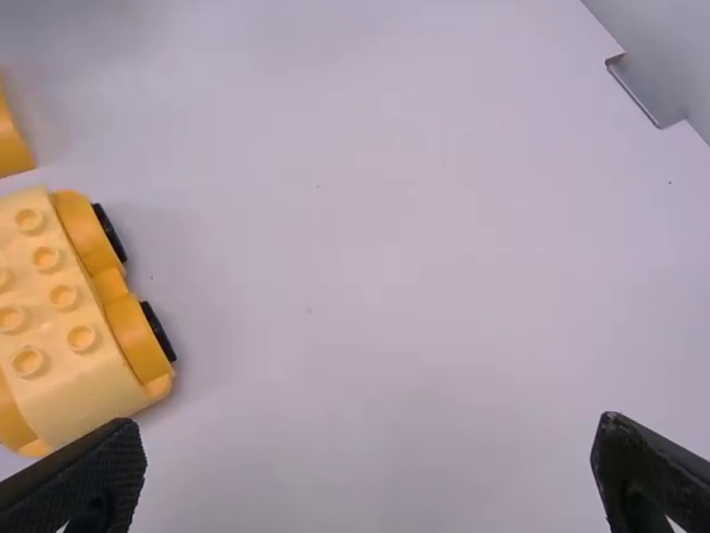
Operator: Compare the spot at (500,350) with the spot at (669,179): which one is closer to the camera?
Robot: The spot at (500,350).
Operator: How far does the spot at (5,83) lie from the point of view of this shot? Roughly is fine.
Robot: 23 centimeters.
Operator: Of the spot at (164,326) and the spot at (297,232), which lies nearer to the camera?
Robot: The spot at (164,326).
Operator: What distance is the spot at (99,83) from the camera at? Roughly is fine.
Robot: 24 centimeters.
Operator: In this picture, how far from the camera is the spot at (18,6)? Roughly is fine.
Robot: 25 centimeters.
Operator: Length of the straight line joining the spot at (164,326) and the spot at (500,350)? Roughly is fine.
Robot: 16 centimeters.
